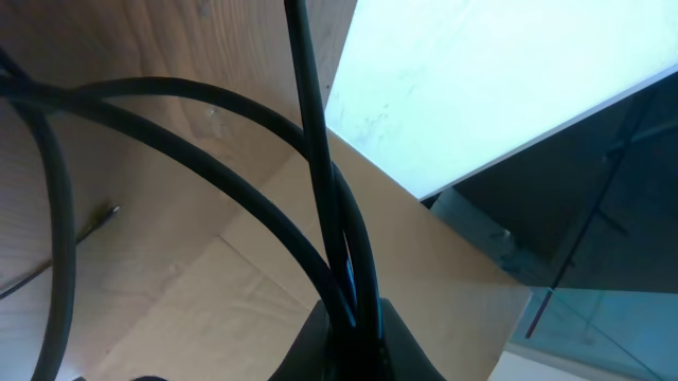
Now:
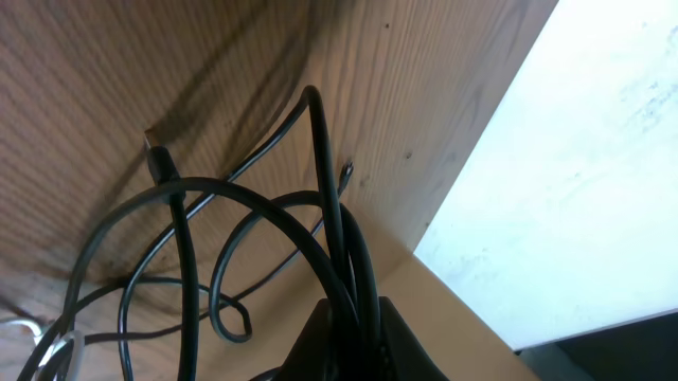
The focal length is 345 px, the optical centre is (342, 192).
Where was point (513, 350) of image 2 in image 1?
[419, 200]
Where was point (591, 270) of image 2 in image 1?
[480, 109]
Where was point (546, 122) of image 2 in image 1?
out of view
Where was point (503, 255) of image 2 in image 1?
[403, 109]
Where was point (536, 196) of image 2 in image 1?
[429, 34]
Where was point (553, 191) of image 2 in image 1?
[444, 25]
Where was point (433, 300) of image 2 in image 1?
[345, 166]
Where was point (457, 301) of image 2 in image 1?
[367, 164]
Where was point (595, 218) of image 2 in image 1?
[484, 51]
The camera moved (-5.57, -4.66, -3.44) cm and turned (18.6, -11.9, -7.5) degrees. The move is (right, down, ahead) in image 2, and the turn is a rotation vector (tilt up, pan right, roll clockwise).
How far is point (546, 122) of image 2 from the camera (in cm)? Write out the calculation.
In image 1: out of view, so can't triangulate
Estimated depth: about 45.6 cm
